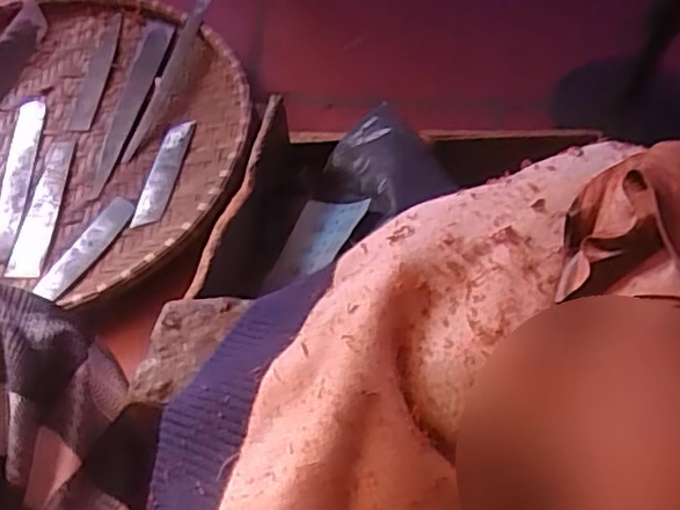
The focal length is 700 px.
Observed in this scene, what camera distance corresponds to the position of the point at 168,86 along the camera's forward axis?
1.915 ft

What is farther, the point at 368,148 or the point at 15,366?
the point at 368,148

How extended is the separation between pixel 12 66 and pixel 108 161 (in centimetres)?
15.0

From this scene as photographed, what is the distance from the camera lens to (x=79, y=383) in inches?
12.63

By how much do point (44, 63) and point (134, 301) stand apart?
0.284 meters

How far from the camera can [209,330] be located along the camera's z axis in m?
0.323

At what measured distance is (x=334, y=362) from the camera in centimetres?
25.0

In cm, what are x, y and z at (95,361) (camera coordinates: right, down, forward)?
(-11.9, 5.1, 34.2)

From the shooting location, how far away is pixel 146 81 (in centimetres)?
59.5

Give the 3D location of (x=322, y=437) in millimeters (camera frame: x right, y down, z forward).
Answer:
(-6, 63, 242)

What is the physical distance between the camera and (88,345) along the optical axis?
0.336 metres

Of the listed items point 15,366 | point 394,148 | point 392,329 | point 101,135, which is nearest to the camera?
point 392,329

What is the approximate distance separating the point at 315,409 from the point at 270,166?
0.795 feet

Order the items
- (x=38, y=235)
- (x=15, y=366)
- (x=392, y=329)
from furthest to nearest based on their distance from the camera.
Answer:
(x=38, y=235) → (x=15, y=366) → (x=392, y=329)

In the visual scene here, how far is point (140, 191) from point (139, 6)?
0.632 ft

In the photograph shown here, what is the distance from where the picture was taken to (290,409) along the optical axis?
0.260 m

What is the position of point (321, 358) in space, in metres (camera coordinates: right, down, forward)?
(-0.007, 0.038, 0.258)

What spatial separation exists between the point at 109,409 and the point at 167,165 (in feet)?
0.840

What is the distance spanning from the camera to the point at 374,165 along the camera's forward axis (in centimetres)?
41.7

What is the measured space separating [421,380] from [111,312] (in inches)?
10.81

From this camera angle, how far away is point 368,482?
0.805 ft

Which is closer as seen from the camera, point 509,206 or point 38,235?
point 509,206

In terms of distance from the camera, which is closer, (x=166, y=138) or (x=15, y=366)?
(x=15, y=366)
